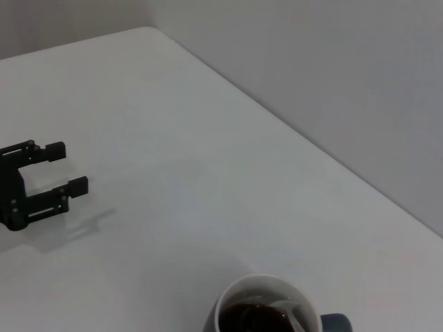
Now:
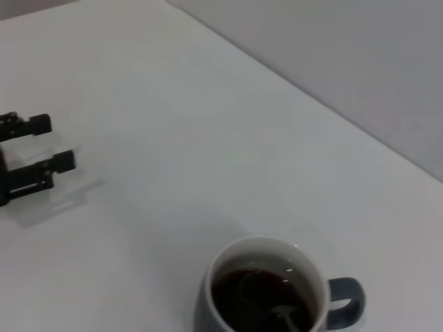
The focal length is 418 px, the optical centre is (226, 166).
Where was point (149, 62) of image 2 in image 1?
[156, 95]
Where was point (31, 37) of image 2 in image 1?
[45, 67]
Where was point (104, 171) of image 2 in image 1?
[115, 199]
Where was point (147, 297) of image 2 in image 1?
[155, 319]
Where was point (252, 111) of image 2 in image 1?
[251, 145]
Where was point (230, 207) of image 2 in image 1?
[231, 236]
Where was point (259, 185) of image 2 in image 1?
[258, 215]
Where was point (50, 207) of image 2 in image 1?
[65, 232]
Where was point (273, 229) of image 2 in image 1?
[271, 258]
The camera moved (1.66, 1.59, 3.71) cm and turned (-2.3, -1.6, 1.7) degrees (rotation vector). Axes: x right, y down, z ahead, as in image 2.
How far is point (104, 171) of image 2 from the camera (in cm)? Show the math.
In image 1: (115, 199)
Lens distortion: small
Without the rotation = (115, 199) rotated by (2.3, 1.6, -1.7) degrees = (128, 185)
Parallax in x = 128 − 104 = 24 px
Pixels from centre = 128 − 226 = -98 px
Depth = (focal length × move right − pixels from centre × move ahead) / parallax = (418 × 1.66 − (-98) × 3.71) / 24 = (693.88 − (-363.58)) / 24 = 1057.46 / 24 = 44.1 cm
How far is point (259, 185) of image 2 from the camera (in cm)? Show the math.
In image 1: (258, 215)
Lens distortion: small
Without the rotation = (258, 215) rotated by (2.3, 1.6, -1.7) degrees = (271, 197)
Parallax in x = 271 − 259 = 12 px
Pixels from centre = 271 − 226 = 45 px
Depth = (focal length × move right − pixels from centre × move ahead) / parallax = (418 × 1.66 − 45 × 3.71) / 12 = (693.88 − 166.95) / 12 = 526.93 / 12 = 43.9 cm
